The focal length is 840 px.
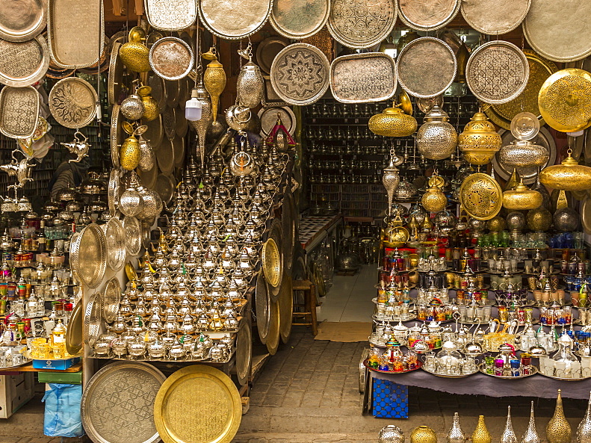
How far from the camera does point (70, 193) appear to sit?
7146mm

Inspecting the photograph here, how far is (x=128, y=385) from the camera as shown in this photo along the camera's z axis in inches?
207

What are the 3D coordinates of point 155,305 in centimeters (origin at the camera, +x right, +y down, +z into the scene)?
(-93, 56, 552)

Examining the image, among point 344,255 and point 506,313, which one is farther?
point 344,255

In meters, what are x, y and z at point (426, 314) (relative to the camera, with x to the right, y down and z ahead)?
(0.93, 0.66, 6.01)

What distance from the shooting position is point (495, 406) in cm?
576

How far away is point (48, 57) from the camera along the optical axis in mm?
5159

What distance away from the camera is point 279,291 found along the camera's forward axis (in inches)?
282

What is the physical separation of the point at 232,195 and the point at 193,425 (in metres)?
2.30

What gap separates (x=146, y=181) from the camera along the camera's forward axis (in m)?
6.18

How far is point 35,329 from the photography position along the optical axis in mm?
5754

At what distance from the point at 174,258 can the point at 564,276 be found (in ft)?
9.58

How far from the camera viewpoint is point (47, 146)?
6.14m

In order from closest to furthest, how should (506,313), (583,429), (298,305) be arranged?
(583,429), (506,313), (298,305)

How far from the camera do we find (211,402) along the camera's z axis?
5.14 metres

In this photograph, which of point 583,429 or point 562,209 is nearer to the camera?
point 583,429

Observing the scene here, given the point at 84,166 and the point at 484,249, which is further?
the point at 84,166

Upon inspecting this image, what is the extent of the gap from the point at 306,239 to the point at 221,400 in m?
3.68

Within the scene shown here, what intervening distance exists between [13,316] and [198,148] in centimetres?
205

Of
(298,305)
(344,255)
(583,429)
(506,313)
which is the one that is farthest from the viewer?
(344,255)

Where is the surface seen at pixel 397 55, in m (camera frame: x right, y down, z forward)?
(0.63, -1.02, 5.18)

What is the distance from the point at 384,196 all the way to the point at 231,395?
757 centimetres

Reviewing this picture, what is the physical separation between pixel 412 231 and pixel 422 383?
83.9 inches
